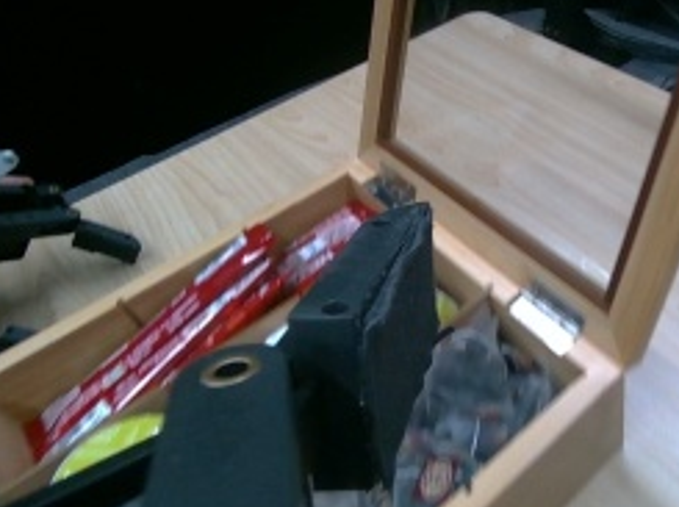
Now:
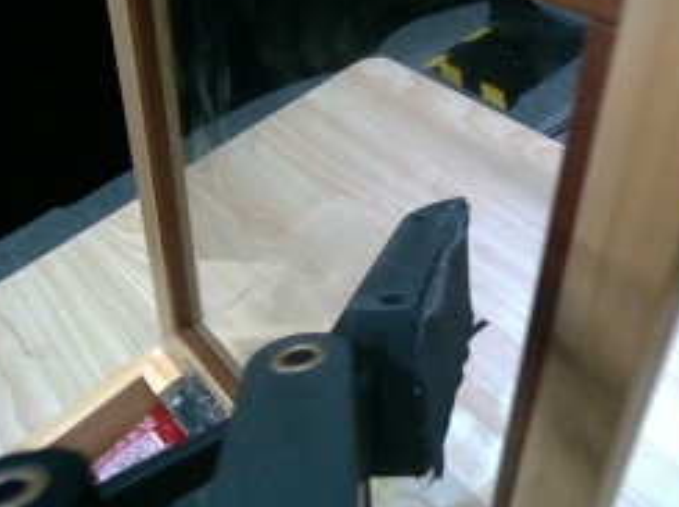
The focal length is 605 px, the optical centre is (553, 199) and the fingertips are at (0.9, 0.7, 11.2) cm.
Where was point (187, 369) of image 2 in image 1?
[380, 170]
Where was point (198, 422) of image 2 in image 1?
[393, 202]
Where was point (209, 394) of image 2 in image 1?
[399, 184]
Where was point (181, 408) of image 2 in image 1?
[379, 195]
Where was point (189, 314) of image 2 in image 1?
[388, 131]
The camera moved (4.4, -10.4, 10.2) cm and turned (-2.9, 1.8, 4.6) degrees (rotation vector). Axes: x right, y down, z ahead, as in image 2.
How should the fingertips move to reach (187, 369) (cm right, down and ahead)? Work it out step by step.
Same point in image 1: (380, 170)
Lens distortion: small
With the camera's turn undone = (380, 170) rotated by (2.9, -1.8, -4.6) degrees = (356, 154)
Disparity in y = 154 - 369 = -215 px
Pixels from centre = 154 - 199 = -45 px
Depth = (focal length * move down - pixels from centre * move ahead) / disparity = (605 * (-10.4) - (-45) * 10.2) / (-215) = (-6292 - (-459)) / (-215) = -5833 / (-215) = 27.1 cm
Right of the camera ≈ -16.6 cm
Down from the camera ≈ 7.7 cm
Offset = (right, down, depth) - fingertips = (-16.6, 7.7, 27.1) - (0.9, 0.7, 11.2) = (-17.5, 7.0, 15.9) cm
Is that point where the fingertips would close? no
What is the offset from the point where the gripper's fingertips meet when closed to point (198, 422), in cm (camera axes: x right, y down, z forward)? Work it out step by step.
Same point in image 1: (393, 202)
Lens distortion: small
With the camera's turn undone = (393, 202) rotated by (2.9, -1.8, -4.6) degrees = (372, 185)
Disparity in y = 185 - 422 = -237 px
Pixels from centre = 185 - 199 = -14 px
Depth = (focal length * move down - pixels from centre * move ahead) / disparity = (605 * (-10.4) - (-14) * 10.2) / (-237) = (-6292 - (-142.8)) / (-237) = -6149.2 / (-237) = 25.9 cm
Right of the camera ≈ -15.4 cm
Down from the camera ≈ 9.7 cm
Offset = (right, down, depth) - fingertips = (-15.4, 9.7, 25.9) - (0.9, 0.7, 11.2) = (-16.3, 9.0, 14.7) cm
Is that point where the fingertips would close? no
